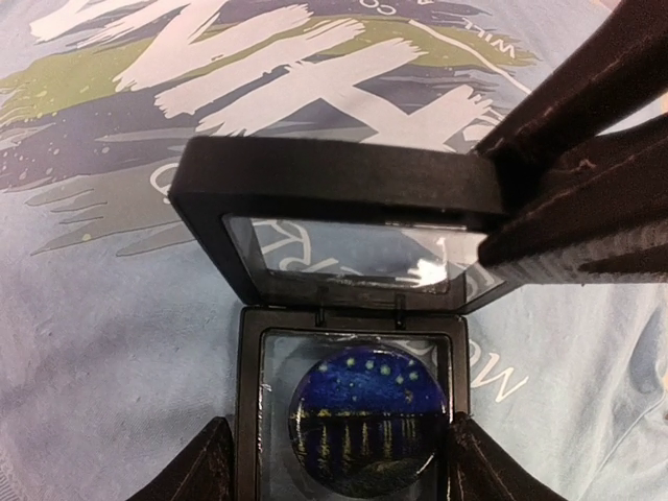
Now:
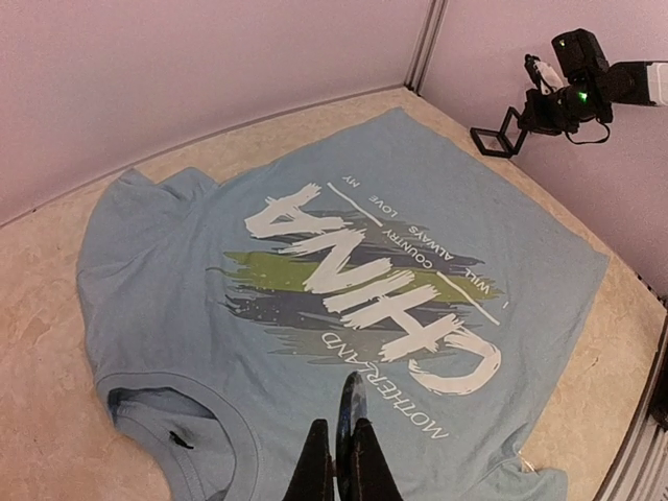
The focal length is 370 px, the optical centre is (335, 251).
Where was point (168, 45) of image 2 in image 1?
out of view
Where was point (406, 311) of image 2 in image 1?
[359, 86]
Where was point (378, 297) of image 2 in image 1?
[287, 66]
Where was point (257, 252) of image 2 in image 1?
[39, 60]
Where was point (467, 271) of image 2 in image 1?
[466, 22]
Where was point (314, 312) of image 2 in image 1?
[135, 128]
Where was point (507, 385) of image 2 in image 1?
hidden
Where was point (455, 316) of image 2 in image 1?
[473, 90]
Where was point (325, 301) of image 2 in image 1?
[159, 98]
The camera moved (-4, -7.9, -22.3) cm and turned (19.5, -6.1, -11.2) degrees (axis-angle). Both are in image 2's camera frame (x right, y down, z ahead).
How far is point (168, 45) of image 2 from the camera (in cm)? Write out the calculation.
Match in image 1: out of view, so can't triangulate
Estimated depth ≈ 41.0 cm
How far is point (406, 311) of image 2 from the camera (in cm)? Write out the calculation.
Match in image 1: (359, 86)
Lens distortion: too large to triangulate
Estimated depth ≈ 38.8 cm
